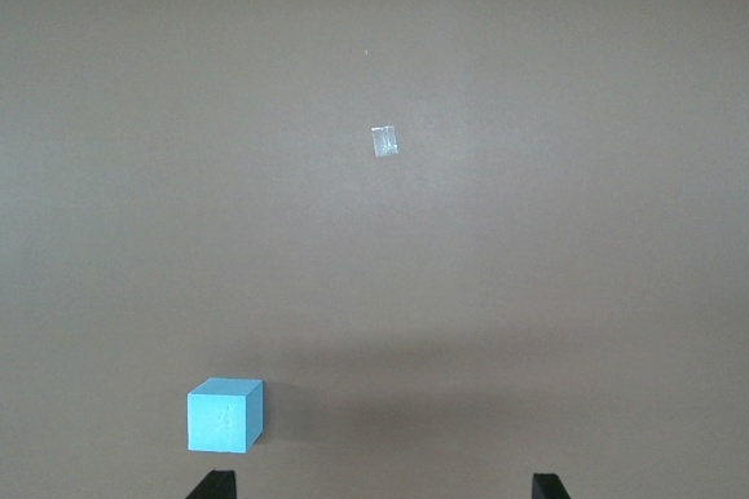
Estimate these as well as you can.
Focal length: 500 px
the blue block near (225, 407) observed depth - 50.8 cm
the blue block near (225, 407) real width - 7.6 cm
